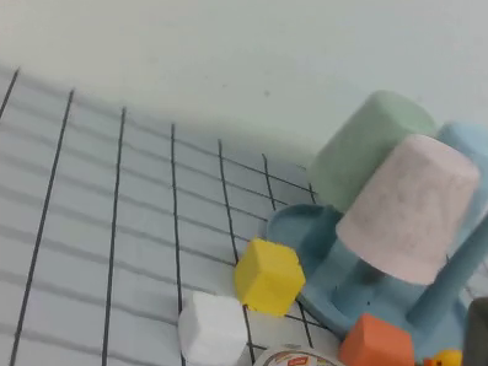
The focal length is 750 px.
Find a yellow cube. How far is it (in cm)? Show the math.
Position in the image: (268, 273)
Endpoints: (252, 310), (284, 246)
Size in the image = √((284 - 252)² + (310 - 246)²) = 72 px
Physical size ≈ 4.8 cm
Depth = focal length × physical size / size in the image = 750 × 4.8 / 72 = 50.0 cm
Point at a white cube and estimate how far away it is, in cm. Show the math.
Position in the image: (210, 326)
Endpoints: (206, 365), (218, 296)
Size in the image = √((218 - 206)² + (365 - 296)²) = 70 px
Physical size ≈ 4.0 cm
Depth = focal length × physical size / size in the image = 750 × 4.0 / 70 = 42.9 cm
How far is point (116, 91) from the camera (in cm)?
64.4
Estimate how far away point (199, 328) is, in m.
0.418
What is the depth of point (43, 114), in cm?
57.6
